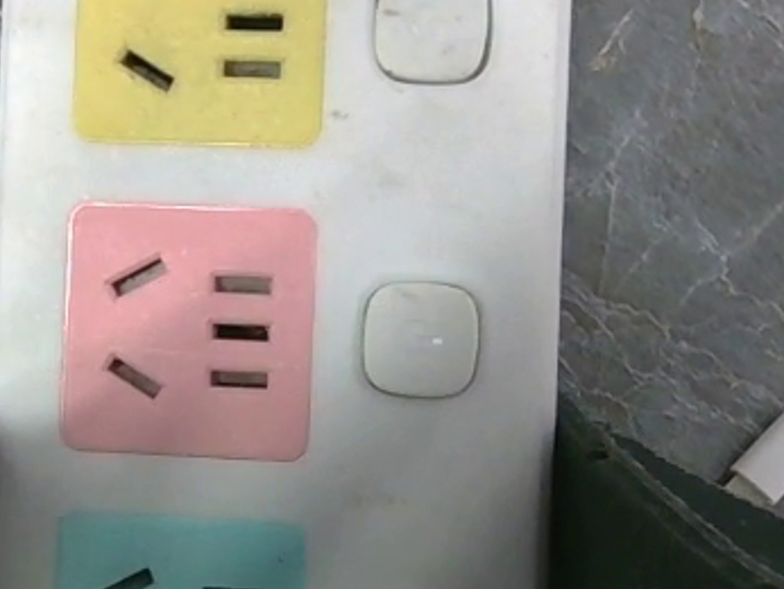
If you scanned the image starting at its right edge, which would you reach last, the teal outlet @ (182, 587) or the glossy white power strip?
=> the teal outlet
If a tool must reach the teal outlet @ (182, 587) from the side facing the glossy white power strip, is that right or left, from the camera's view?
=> right
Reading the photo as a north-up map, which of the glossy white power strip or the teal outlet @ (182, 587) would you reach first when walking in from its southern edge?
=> the teal outlet
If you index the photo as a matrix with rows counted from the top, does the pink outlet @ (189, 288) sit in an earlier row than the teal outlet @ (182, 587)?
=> yes
